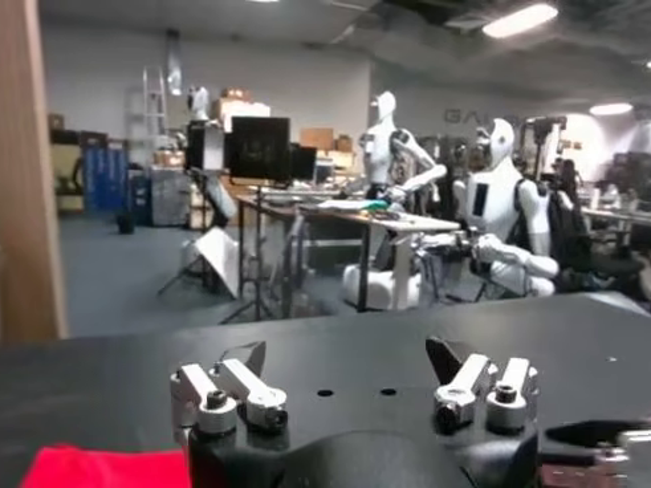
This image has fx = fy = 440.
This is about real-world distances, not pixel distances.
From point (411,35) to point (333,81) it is 1.40 m.
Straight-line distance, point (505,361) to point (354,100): 7.00 m.
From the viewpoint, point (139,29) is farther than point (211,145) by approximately 3.50 m.
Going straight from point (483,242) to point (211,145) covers 1.97 m.
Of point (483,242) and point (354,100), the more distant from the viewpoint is point (354,100).
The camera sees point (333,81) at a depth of 7.03 m.
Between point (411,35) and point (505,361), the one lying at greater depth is point (411,35).
